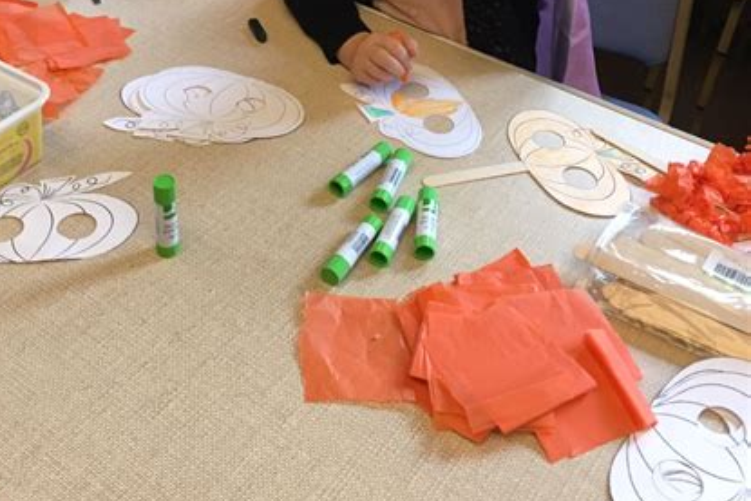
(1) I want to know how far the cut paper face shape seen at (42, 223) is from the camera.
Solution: 152.2 cm
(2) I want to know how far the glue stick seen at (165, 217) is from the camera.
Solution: 147.5 cm
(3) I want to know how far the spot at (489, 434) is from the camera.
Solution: 134.8 cm
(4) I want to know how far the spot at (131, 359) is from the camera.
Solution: 138.7 cm
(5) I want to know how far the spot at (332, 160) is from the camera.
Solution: 163.4 cm
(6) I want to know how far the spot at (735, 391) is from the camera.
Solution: 139.2 cm
